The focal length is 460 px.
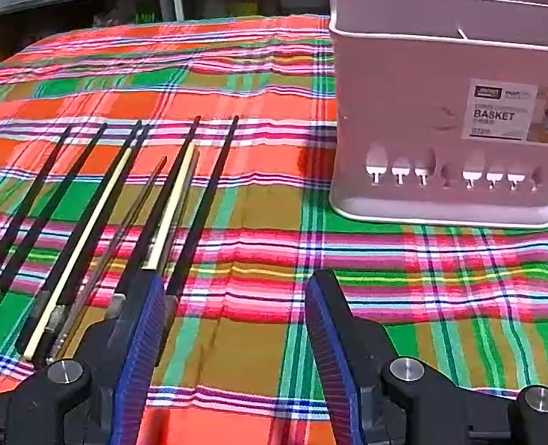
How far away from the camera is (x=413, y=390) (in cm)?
7.6

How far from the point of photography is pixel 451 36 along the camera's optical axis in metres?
0.230

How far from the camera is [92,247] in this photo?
25.3 cm

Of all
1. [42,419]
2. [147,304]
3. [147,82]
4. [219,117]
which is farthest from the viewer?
[147,82]

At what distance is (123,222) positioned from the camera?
10.61 inches

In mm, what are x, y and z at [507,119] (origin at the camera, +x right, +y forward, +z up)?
(122, 212, 49)

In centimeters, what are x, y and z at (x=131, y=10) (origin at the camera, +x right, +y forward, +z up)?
(-43.9, 128.0, 65.9)

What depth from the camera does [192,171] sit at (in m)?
0.310

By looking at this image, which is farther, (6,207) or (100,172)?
(100,172)

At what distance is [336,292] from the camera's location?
4.28 inches

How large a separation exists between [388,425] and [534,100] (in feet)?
0.640

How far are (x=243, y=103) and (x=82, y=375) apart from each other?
1.126 feet

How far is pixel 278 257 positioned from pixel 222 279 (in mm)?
32

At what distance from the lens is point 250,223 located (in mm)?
267

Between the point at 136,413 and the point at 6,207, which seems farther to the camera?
the point at 6,207

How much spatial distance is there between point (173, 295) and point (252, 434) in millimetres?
89

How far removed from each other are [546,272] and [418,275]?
7.4 centimetres

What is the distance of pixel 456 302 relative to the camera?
210mm

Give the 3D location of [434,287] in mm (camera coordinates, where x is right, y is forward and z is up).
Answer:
(80, 220, -34)

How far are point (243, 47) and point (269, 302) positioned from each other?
359mm

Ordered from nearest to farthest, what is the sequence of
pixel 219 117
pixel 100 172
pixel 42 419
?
pixel 42 419
pixel 100 172
pixel 219 117

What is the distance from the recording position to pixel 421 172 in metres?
0.244

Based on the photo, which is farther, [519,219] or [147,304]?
[519,219]
